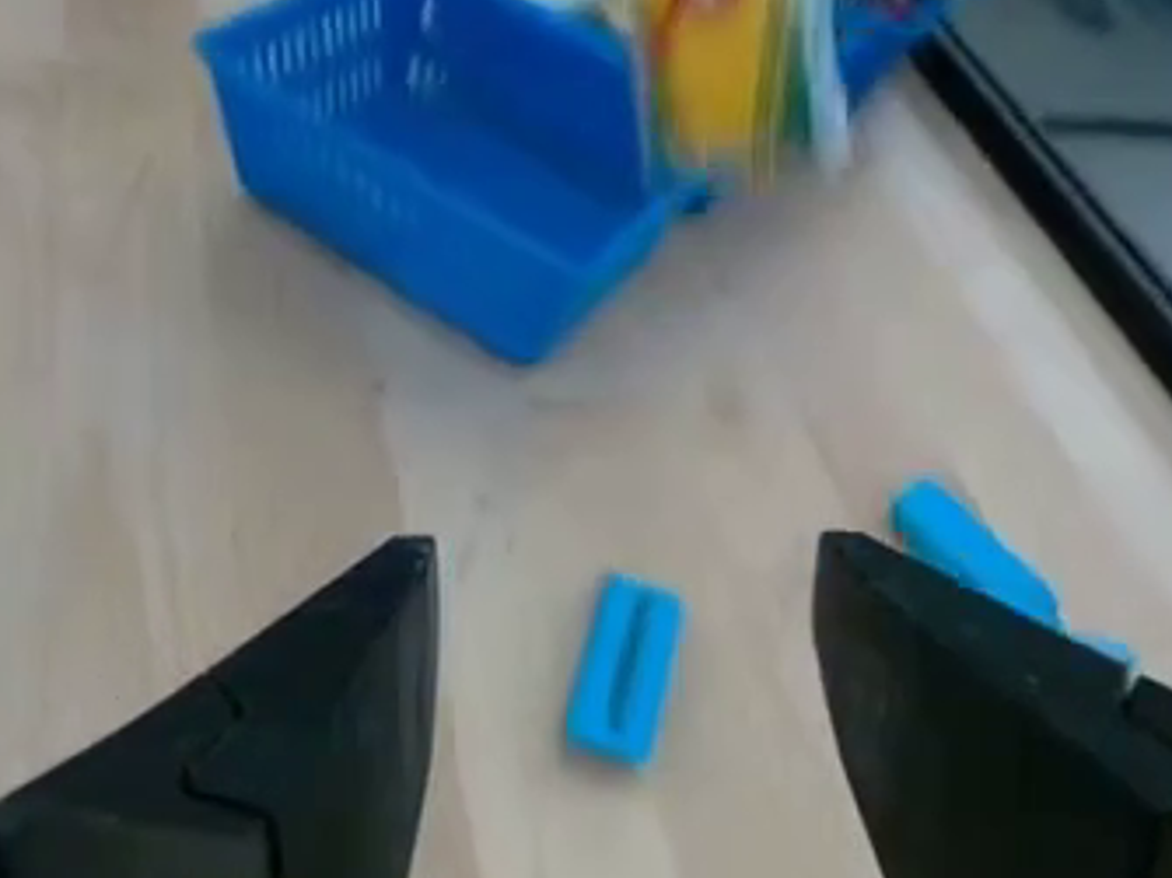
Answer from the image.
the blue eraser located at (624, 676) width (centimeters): 2.4
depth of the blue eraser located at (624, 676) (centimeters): 29.2
